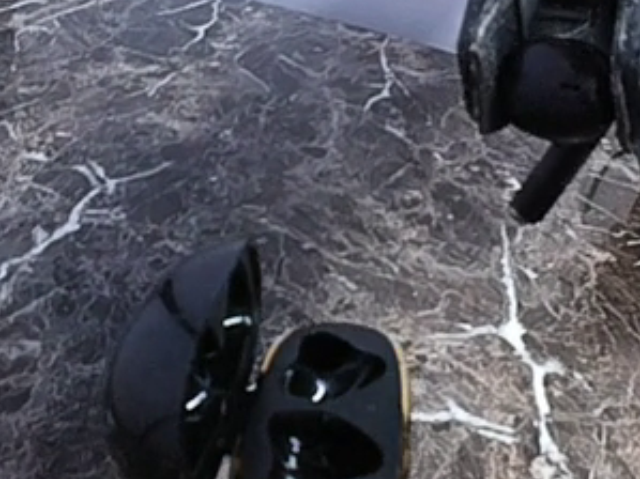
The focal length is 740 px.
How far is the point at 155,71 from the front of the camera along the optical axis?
51.3 cm

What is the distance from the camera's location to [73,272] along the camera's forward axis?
313 millimetres

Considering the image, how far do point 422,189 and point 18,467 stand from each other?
0.960 feet

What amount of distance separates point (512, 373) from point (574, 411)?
0.033 metres

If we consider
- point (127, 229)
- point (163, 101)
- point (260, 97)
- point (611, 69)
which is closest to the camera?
point (611, 69)

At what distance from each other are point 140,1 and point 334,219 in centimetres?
36.9

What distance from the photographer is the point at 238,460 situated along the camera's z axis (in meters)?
0.089

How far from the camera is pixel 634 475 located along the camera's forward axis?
275mm

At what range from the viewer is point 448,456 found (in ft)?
0.885

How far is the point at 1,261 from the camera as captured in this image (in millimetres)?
305

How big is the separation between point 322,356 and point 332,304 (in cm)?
22.8

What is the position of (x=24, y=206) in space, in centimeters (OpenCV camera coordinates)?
(-14.5, -1.5, 34.2)

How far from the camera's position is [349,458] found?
0.092m

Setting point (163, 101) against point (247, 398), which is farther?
point (163, 101)

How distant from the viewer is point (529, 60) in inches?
3.93

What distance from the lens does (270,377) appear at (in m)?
0.098

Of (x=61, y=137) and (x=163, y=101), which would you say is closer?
(x=61, y=137)

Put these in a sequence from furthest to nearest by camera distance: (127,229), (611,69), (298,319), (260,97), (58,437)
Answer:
(260,97)
(127,229)
(298,319)
(58,437)
(611,69)

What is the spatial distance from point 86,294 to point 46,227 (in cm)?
5.1

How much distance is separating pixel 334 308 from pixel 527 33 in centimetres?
23.7

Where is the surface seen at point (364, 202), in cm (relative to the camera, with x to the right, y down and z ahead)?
(2.5, -2.1, 41.6)

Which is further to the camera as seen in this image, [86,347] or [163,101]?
[163,101]

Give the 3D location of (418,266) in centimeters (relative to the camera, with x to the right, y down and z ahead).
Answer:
(5.0, 1.4, 37.2)
